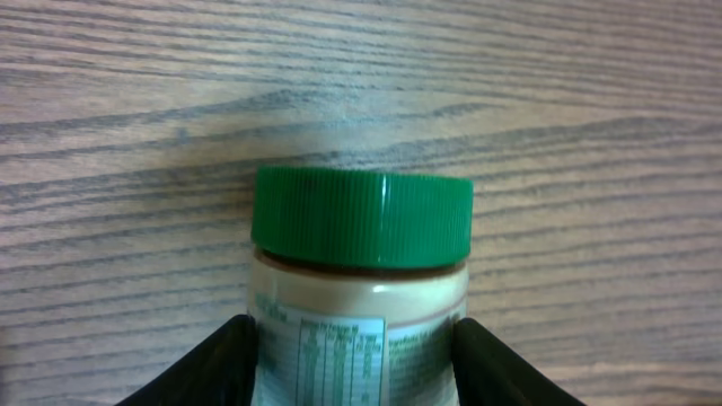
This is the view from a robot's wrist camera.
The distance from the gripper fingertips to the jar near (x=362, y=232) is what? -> The fingertips are 38 mm from the jar near (x=362, y=232).
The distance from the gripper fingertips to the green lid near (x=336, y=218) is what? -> The fingertips are 40 mm from the green lid near (x=336, y=218).
